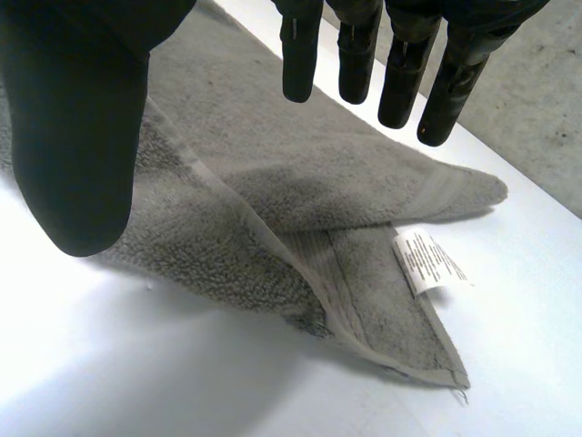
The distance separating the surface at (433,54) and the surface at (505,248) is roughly 15.2 in.
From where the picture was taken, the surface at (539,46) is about 21.0 in away.
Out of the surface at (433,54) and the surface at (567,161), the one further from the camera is the surface at (433,54).
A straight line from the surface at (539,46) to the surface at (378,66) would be 10.0 in long.
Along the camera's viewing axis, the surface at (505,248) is 17.1 in out.
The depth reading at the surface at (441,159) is 20.3 in.
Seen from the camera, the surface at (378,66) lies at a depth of 26.8 in.
